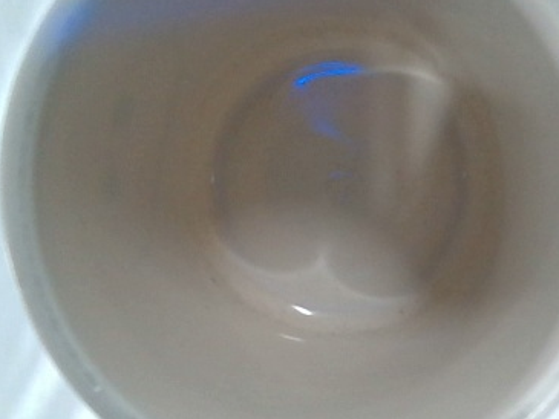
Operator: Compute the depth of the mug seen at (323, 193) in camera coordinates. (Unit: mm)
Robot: 170 mm
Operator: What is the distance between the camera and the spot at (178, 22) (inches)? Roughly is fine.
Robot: 5 in
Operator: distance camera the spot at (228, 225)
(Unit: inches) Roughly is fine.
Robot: 7 in
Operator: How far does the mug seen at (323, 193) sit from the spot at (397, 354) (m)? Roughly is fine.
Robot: 0.05 m
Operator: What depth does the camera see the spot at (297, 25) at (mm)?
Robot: 148 mm
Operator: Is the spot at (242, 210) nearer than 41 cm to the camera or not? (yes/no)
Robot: yes
